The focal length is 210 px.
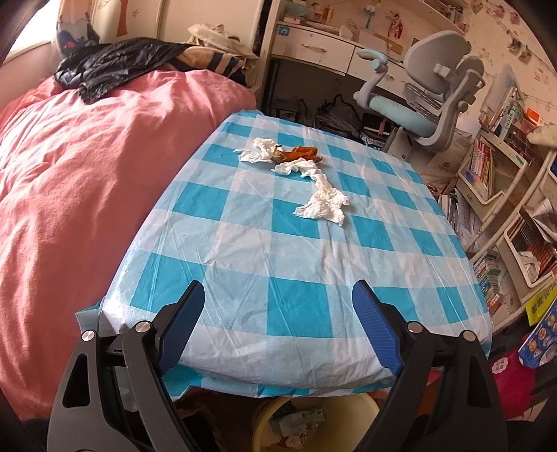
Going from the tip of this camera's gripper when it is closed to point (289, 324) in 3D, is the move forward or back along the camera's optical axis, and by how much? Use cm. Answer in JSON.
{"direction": "forward", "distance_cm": 2.5}

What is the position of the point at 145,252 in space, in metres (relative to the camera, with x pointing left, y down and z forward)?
(0.120, 0.025, 0.169)

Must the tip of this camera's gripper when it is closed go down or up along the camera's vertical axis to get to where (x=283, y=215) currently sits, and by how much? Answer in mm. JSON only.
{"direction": "up", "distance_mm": 46}

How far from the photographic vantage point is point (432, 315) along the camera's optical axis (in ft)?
0.595

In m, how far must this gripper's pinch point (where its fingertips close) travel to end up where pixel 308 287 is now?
0.066

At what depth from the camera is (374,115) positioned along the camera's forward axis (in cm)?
141.3

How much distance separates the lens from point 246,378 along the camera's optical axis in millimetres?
130

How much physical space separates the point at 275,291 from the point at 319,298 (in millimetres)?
40

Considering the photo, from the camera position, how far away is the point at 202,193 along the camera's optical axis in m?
0.242

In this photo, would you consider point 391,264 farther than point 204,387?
Yes

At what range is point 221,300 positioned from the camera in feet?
0.518

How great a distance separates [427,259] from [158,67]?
756 millimetres

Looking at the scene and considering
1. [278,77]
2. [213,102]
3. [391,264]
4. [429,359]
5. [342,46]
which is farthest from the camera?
[278,77]

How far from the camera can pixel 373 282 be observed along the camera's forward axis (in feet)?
0.668

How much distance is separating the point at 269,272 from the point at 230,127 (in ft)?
1.057

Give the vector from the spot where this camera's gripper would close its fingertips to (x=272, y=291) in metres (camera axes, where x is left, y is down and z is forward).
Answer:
(0.004, 0.021, 0.045)

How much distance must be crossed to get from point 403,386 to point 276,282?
0.147m

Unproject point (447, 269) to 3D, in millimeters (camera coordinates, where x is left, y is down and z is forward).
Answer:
(-254, 66, 240)

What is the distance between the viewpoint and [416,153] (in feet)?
2.990

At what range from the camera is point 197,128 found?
0.345 meters

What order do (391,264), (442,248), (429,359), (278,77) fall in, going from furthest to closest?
(278,77), (442,248), (391,264), (429,359)

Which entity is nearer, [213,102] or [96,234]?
[96,234]

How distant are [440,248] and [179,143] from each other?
44.8 centimetres

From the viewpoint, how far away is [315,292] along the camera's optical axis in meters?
0.184

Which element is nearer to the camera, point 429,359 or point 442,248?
point 429,359

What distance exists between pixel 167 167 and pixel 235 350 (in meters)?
0.243

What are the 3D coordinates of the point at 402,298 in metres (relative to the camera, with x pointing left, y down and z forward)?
(-0.136, 0.079, 0.194)
